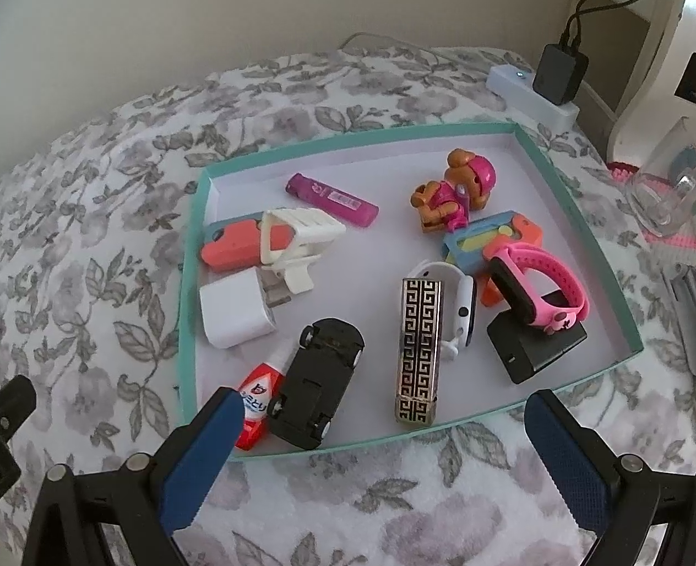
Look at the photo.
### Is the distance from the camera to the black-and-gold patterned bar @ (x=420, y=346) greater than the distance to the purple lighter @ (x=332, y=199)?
No.

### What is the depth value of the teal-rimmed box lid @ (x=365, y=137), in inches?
Approximately 10.7 in.

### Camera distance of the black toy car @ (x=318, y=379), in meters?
Approximately 0.179 m.

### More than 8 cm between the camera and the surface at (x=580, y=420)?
Yes.

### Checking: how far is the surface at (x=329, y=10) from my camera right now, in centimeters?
Approximately 39.8 cm.

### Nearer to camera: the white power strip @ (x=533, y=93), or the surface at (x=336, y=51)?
The white power strip @ (x=533, y=93).

